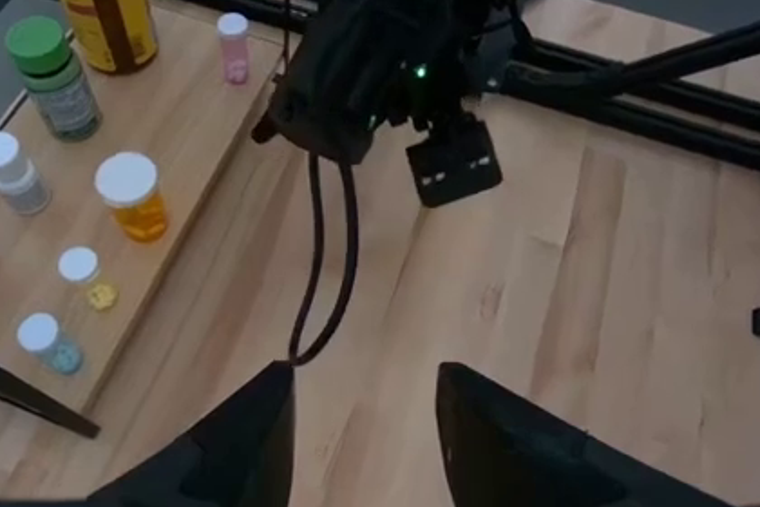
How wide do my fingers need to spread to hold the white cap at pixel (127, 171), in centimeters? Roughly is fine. 4 centimeters.
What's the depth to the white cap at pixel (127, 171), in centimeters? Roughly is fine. 43 centimeters.
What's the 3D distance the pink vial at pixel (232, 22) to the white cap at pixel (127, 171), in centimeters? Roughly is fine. 18 centimeters.
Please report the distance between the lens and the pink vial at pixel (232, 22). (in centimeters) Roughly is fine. 51 centimeters.
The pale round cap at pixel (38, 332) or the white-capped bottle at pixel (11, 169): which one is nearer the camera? The pale round cap.
